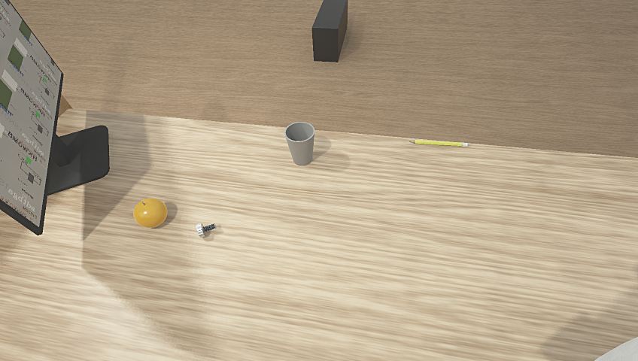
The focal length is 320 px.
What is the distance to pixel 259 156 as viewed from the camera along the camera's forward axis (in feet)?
2.667

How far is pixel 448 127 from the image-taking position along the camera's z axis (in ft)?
6.347

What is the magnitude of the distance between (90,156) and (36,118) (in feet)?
0.464

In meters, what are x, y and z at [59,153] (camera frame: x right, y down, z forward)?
(-0.644, -0.066, 0.783)

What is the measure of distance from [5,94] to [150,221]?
15.22 inches

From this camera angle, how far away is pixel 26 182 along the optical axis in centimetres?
60.1

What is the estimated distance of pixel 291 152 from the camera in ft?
2.484

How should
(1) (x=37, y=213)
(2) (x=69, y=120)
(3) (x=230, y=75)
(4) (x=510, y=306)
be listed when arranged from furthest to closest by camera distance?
1. (3) (x=230, y=75)
2. (2) (x=69, y=120)
3. (1) (x=37, y=213)
4. (4) (x=510, y=306)

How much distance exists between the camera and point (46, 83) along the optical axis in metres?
0.826

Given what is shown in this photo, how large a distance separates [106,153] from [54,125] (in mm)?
127

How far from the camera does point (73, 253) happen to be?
0.656 m

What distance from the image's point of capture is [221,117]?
6.872 feet

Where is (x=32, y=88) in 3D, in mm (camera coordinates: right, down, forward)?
(-682, -220, 751)

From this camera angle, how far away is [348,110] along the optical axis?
2.081 m

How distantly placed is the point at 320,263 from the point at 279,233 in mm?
111

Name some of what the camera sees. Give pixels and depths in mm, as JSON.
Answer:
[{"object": "monitor", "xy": [37, 128], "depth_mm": 705}, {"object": "cup", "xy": [301, 147], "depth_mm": 726}, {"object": "pencil", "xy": [440, 143], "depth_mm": 804}, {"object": "bolt", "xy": [204, 229], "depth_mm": 658}]

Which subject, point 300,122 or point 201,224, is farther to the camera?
point 300,122

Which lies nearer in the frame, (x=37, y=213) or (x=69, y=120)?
(x=37, y=213)
